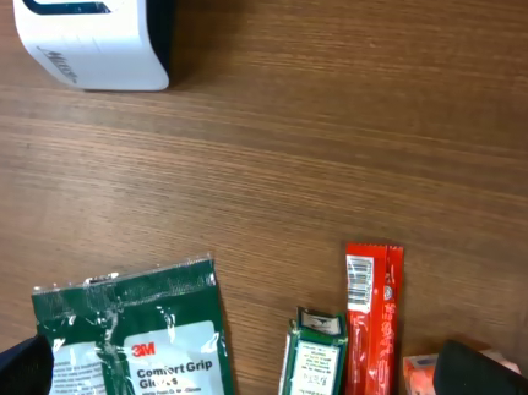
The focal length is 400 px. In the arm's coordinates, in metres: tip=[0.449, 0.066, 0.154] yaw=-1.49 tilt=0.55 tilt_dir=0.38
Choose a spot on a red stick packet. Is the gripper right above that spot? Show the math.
Red stick packet: pixel (374, 261)
Where the gripper would land: (290, 291)
Error right in the picture ~ 0.051 m
Error up in the picture ~ 0.020 m
Picture right, in the arm's axes = (cos(yaw), sin(yaw)) = (cos(-1.49), sin(-1.49)) = (0.081, -0.997)
Picture up, in the arm's axes = (-sin(yaw), cos(yaw)) = (0.997, 0.081)
Move = error right * picture right + error up * picture up = 0.051 * (0.081, -0.997) + 0.020 * (0.997, 0.081) = (0.024, -0.049) m
New position = tip + move = (0.449, 0.066) + (0.024, -0.049) = (0.473, 0.017) m
Length of the move = sqrt(0.024**2 + (-0.049)**2) = 0.055 m
Lined up (within 0.02 m)? 0.055 >= 0.02, so no
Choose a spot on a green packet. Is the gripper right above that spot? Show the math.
Green packet: pixel (131, 328)
Where the gripper would land: (290, 291)
Error right in the picture ~ -0.108 m
Error up in the picture ~ -0.027 m
Picture right, in the arm's axes = (cos(yaw), sin(yaw)) = (cos(-1.49), sin(-1.49)) = (0.081, -0.997)
Picture up, in the arm's axes = (-sin(yaw), cos(yaw)) = (0.997, 0.081)
Move = error right * picture right + error up * picture up = -0.108 * (0.081, -0.997) + (-0.027) * (0.997, 0.081) = (-0.036, 0.105) m
New position = tip + move = (0.449, 0.066) + (-0.036, 0.105) = (0.413, 0.171) m
Length of the move = sqrt((-0.036)**2 + 0.105**2) = 0.111 m
Lined up (within 0.02 m)? 0.111 >= 0.02, so no
